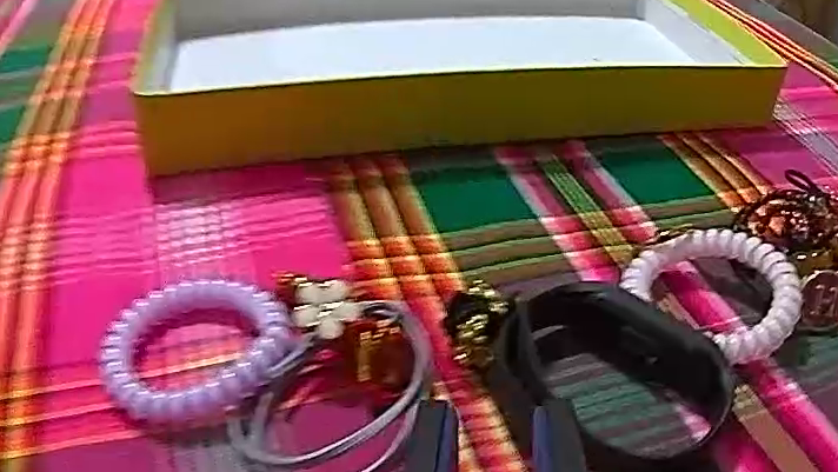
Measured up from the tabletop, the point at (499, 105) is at 1.7 centimetres.
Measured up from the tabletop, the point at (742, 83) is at 2.5 centimetres.
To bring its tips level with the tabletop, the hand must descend 4.0 centimetres.
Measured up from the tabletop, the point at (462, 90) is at 2.5 centimetres.
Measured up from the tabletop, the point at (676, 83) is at 2.6 centimetres.
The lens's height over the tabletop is 14.6 centimetres.
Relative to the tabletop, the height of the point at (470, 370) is 0.0 centimetres.
